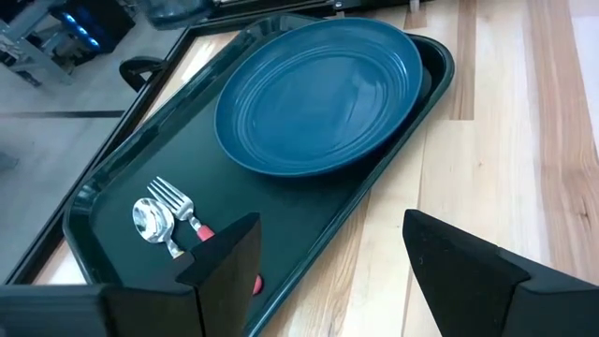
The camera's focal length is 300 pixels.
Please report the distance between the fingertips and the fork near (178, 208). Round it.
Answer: 29 cm
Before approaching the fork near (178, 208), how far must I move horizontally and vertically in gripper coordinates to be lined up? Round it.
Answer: left by 16 cm, then down by 11 cm
